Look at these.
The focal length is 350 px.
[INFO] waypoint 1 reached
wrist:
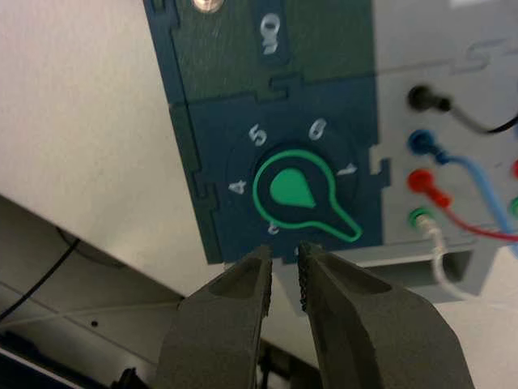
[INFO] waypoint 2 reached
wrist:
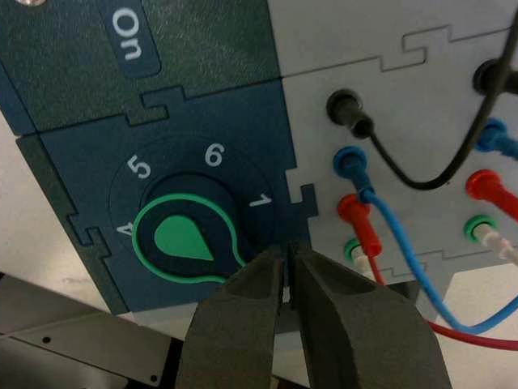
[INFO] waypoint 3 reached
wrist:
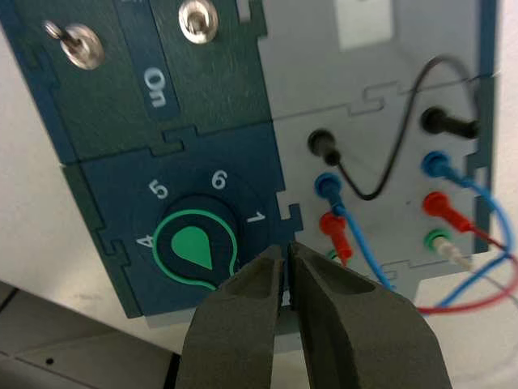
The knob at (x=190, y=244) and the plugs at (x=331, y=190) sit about 7.5 cm from each other.
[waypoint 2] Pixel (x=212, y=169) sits 14.6 cm from the camera.
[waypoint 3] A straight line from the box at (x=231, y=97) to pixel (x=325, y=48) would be 4.9 cm long.
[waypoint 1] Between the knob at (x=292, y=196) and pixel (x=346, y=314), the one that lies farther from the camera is the knob at (x=292, y=196).
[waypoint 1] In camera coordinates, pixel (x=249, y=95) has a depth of 18.1 cm.
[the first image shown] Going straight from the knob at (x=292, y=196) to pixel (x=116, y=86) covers 18.1 cm.
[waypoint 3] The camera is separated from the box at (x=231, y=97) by 16.5 cm.
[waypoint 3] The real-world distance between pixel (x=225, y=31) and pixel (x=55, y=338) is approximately 47.5 cm.
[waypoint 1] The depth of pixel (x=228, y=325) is 7.4 cm.
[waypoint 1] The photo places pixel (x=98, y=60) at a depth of 26.5 cm.
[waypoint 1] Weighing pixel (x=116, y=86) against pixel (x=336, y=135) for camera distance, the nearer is pixel (x=336, y=135).
